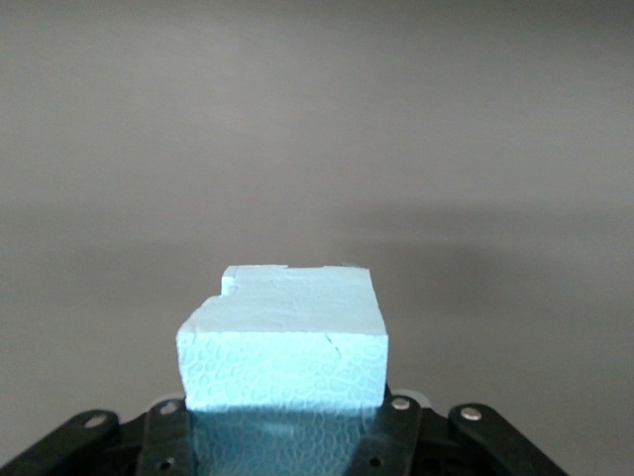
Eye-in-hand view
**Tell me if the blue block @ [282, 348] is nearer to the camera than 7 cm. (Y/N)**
N

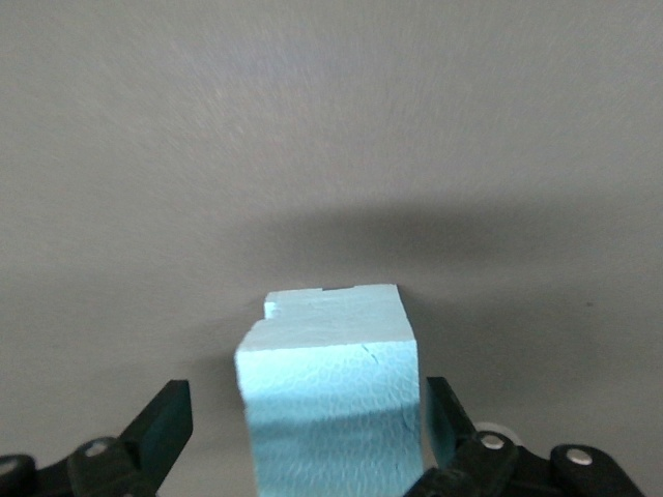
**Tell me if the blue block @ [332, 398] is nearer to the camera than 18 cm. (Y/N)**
Y

